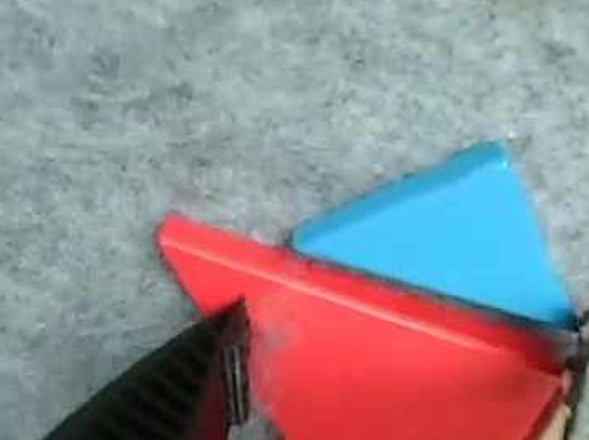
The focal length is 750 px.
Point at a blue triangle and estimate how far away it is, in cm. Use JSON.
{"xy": [446, 232], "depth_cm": 11.2}
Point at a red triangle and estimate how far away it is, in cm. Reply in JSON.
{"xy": [404, 400], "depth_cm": 12.6}
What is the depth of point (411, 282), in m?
0.12
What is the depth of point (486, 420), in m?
0.13
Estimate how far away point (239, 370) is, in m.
0.12
